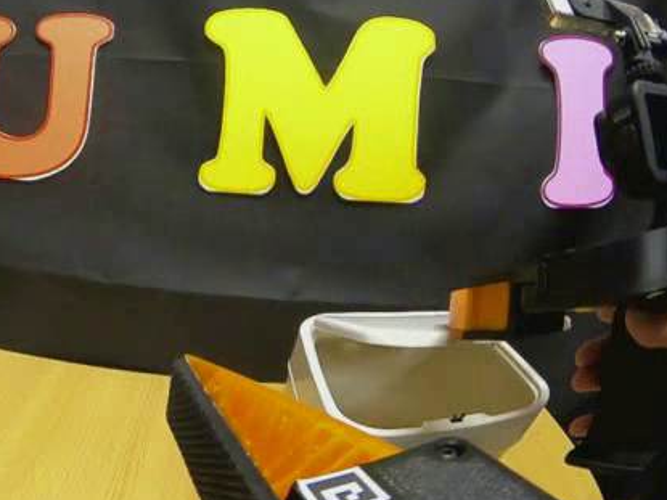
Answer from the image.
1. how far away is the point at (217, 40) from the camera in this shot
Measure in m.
0.649 meters
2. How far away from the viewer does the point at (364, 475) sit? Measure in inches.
3.7 inches
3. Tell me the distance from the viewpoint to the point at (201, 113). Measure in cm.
67.9 centimeters
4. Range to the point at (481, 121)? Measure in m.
0.785 meters
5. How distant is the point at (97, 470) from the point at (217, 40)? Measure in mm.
655 millimeters
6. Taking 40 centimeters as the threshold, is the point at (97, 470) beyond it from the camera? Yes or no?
yes
